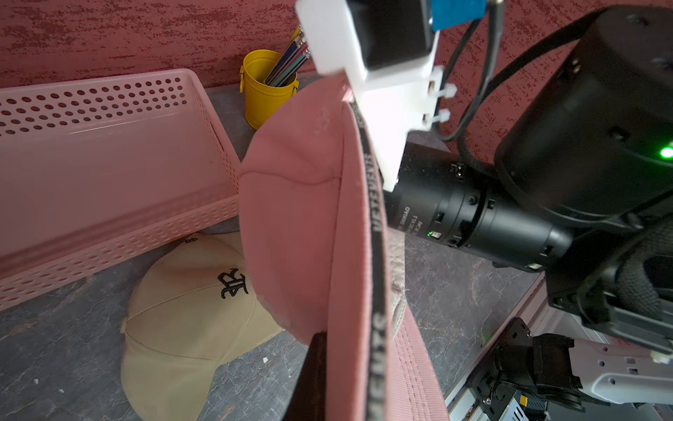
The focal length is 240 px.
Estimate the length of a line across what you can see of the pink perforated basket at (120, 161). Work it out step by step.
Physical size ≈ 26.4 cm
Opposite edges: (102, 78), (122, 260)
Size in pixels = √((122 - 102)² + (260 - 78)²) = 183 px
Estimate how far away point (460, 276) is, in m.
0.52
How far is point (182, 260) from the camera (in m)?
0.32
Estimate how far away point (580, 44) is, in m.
0.09
